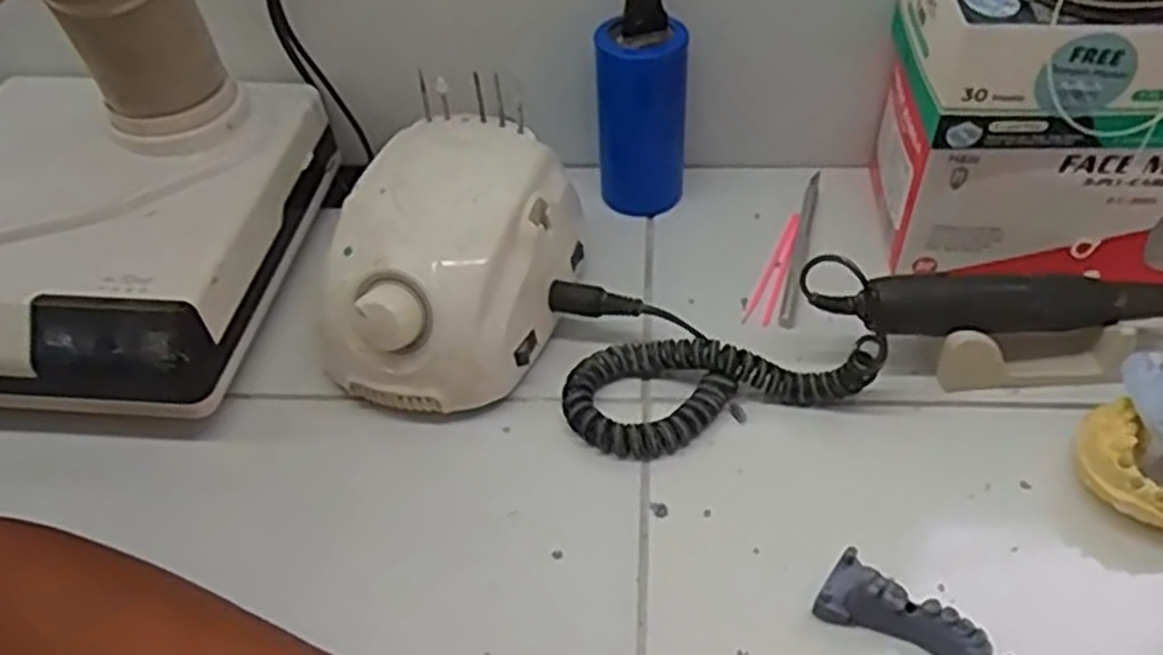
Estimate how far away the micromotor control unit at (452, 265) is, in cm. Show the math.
Edge pixels: (439, 112), (441, 417)
True size ≈ 15.2 cm
Apparent size = √((441 − 439)² + (417 − 112)²) = 305 px
Focal length ≈ 880 px
Distance from the camera = focal length × true size / apparent size = 880 × 15.2 / 305 = 43.9 cm
